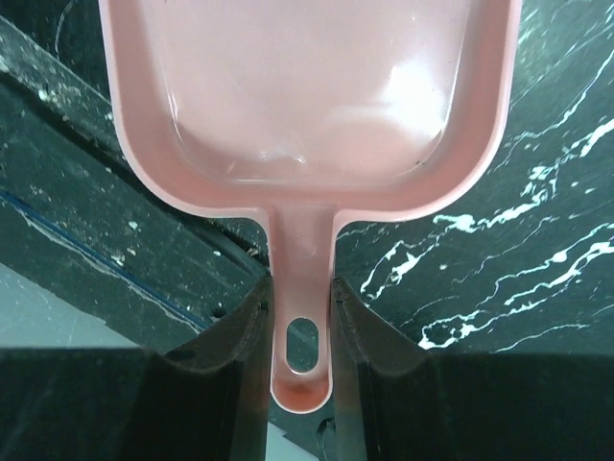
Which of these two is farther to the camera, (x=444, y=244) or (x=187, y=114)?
(x=444, y=244)

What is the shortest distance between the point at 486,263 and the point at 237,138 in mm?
148

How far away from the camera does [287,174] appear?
6.44 inches

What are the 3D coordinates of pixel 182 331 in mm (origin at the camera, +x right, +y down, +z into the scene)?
(-89, 69, 267)

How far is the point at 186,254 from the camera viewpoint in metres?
0.233

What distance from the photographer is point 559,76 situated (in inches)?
5.98

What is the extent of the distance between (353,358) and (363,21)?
12.7 centimetres

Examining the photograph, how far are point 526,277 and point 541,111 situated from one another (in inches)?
3.66

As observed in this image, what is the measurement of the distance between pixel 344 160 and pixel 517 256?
0.377 ft

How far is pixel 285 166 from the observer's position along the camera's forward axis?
0.535ft

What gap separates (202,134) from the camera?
162 millimetres

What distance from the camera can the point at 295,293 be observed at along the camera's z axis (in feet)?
0.479

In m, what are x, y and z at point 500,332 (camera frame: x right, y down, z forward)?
(0.121, 0.062, 0.234)

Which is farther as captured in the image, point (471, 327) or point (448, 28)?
point (471, 327)

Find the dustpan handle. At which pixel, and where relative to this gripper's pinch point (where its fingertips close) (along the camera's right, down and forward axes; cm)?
(301, 240), offset (-0.1, -1.7, -0.6)

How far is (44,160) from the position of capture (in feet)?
0.684

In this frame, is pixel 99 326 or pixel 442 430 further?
pixel 99 326

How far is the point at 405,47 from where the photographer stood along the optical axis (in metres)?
0.145

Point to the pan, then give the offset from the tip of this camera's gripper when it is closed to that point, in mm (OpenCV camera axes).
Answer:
(308, 86), offset (2, -80, 4)
